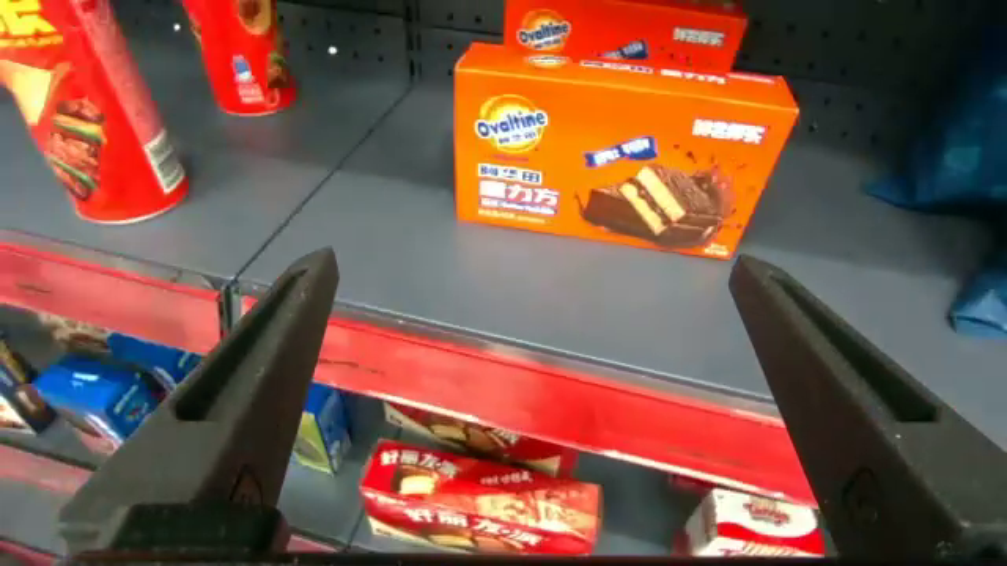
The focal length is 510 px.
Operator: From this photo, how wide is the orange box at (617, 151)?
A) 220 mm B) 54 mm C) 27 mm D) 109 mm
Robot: D
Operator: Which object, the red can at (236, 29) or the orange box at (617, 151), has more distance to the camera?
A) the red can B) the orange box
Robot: A
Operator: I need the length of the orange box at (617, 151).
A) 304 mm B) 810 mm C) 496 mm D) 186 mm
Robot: D
